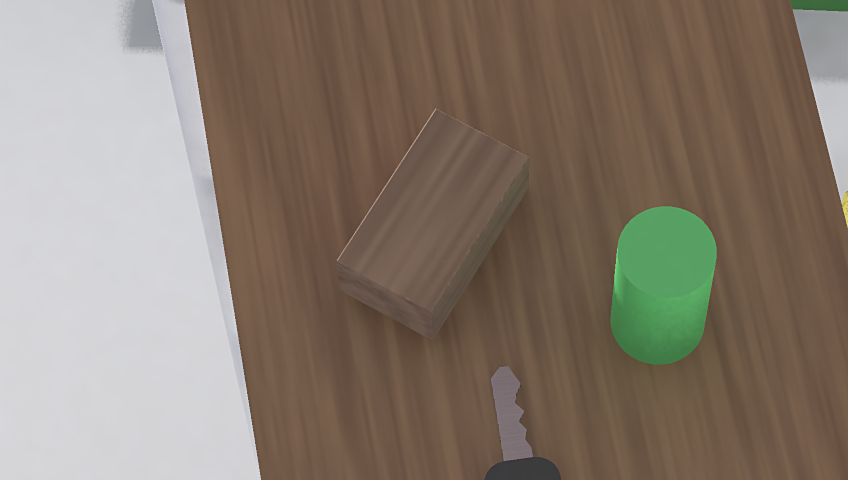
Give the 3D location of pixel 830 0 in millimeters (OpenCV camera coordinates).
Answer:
(197, -116, 1435)

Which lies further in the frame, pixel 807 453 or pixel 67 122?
pixel 67 122

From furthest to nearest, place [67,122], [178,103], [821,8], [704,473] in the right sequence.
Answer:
[67,122], [821,8], [178,103], [704,473]

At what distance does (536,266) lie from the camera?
86.2 centimetres

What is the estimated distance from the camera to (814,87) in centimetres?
155.2

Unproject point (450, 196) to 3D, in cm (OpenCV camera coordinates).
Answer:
(0.8, -1.2, 84.7)

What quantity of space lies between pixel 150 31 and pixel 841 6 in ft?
1.223

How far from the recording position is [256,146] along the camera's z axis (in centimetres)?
87.9

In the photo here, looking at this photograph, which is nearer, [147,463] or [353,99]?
[353,99]

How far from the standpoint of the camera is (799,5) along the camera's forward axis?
144.2 centimetres

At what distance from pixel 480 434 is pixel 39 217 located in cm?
72.6

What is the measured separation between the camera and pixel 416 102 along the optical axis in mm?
884

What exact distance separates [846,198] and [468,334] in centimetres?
67.8

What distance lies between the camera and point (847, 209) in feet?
4.911

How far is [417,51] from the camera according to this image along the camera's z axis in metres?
0.891

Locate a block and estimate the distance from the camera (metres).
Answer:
[433,224], 0.844 metres

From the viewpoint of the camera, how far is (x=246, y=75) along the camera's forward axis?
0.889m

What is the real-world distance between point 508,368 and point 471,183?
0.177 ft
